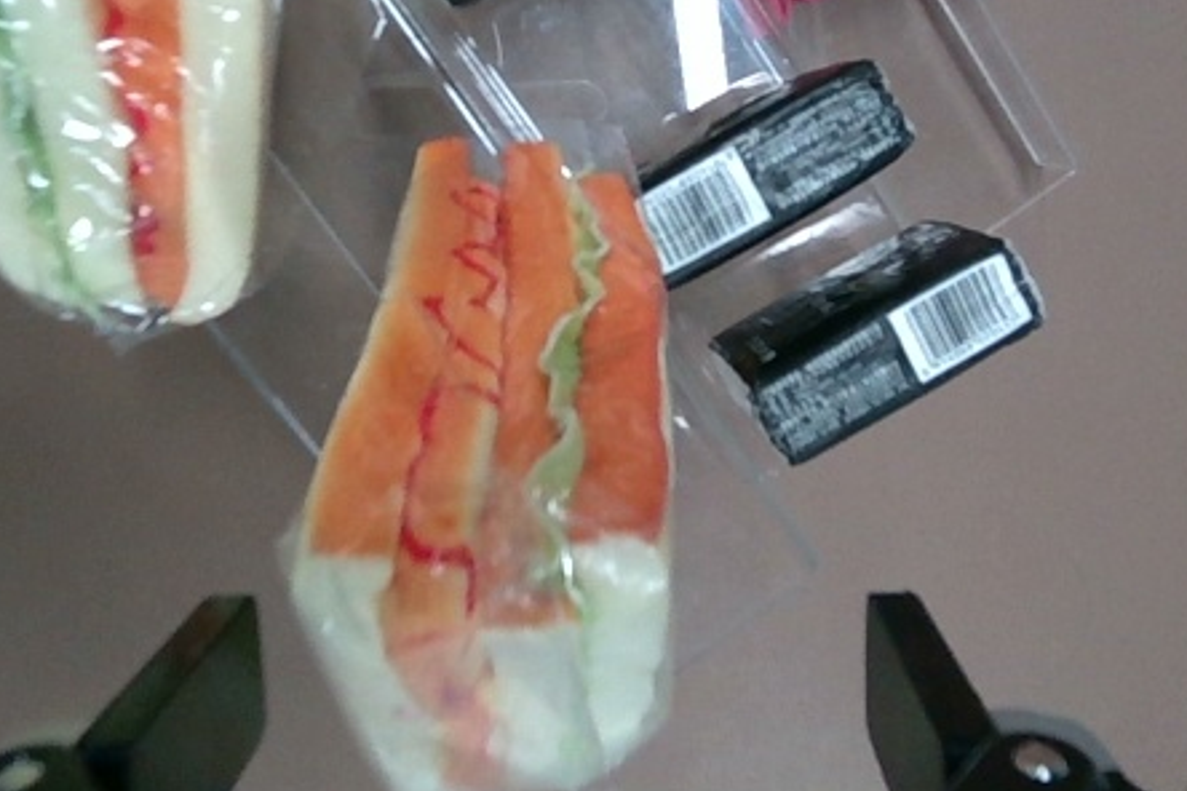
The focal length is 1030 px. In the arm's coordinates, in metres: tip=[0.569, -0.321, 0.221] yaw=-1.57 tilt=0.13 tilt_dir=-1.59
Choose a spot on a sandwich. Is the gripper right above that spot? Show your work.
Sandwich: at (498, 477)
Where the gripper would land: (572, 603)
Error right in the picture ≈ -0.010 m
Error up in the picture ≈ 0.026 m
Picture right, in the arm's axes = (cos(yaw), sin(yaw)) = (cos(-1.57), sin(-1.57)) = (0.001, -1.000)
Picture up, in the arm's axes = (-sin(yaw), cos(yaw)) = (1.000, 0.001)
Move = error right × picture right + error up × picture up = -0.010 × (0.001, -1.000) + 0.026 × (1.000, 0.001) = (0.026, 0.010) m
Goal = tip + move = (0.569, -0.321) + (0.026, 0.010) = (0.595, -0.311) m
Distance to move = √(0.026² + 0.010²) = 0.028 m
Lined up (within 0.02 m)? 0.028 ≥ 0.02, so no
